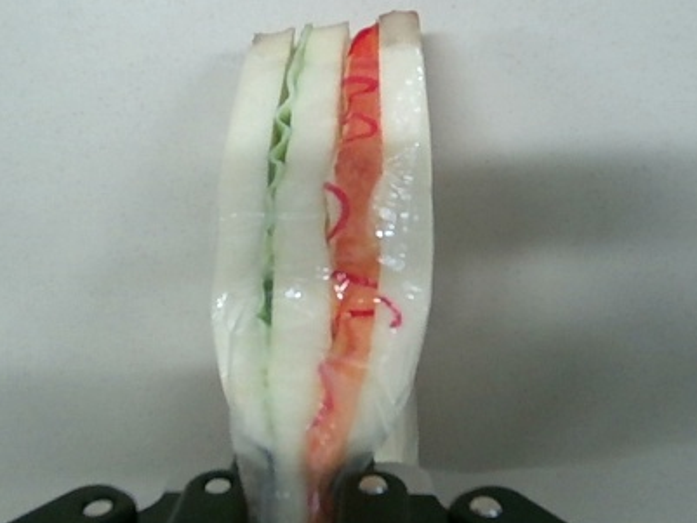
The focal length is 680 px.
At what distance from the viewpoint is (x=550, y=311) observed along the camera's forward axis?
22.3 cm

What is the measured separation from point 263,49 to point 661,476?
7.84 inches

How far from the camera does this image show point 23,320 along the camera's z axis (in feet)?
0.771

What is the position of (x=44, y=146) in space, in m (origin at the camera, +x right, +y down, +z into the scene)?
(-0.097, -0.037, 0.216)

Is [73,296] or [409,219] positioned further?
[73,296]

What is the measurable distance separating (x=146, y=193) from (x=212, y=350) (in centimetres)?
5.8

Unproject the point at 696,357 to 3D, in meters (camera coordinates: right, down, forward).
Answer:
(0.117, 0.032, 0.226)

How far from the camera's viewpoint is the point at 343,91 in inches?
5.89

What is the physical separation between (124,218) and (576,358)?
6.20 inches

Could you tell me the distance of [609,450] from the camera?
0.238 meters

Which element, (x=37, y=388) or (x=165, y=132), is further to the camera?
(x=37, y=388)

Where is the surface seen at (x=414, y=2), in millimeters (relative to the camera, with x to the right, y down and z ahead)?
(20, -77, 196)

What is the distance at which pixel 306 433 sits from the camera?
123 millimetres

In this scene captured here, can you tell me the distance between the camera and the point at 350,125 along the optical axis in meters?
0.144

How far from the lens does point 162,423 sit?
24.4 cm

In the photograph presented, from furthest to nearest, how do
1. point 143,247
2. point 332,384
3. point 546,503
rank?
point 546,503
point 143,247
point 332,384

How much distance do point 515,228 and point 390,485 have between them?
117mm

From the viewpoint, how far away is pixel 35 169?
8.60 inches

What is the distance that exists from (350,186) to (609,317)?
4.94 inches

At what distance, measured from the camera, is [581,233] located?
0.704 feet

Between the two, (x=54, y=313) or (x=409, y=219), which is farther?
(x=54, y=313)

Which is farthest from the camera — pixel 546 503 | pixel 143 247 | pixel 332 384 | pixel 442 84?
pixel 546 503

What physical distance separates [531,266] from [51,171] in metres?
0.159
